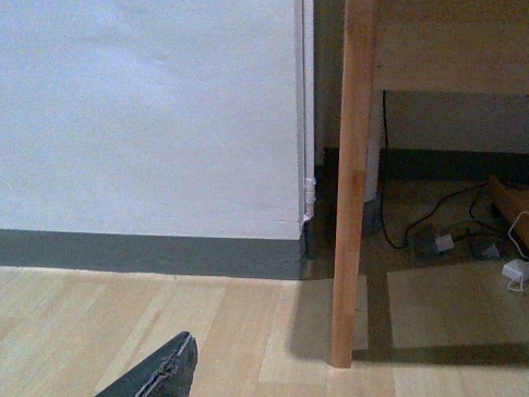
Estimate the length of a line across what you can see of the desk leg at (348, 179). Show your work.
True size ~ 3.9 cm
Opposite edges: (338, 179), (365, 180)
Size in pixels = sqrt((365 - 338)**2 + (180 - 179)**2) = 27 px
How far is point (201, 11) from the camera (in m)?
0.769
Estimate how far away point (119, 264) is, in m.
1.068
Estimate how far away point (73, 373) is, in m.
0.782
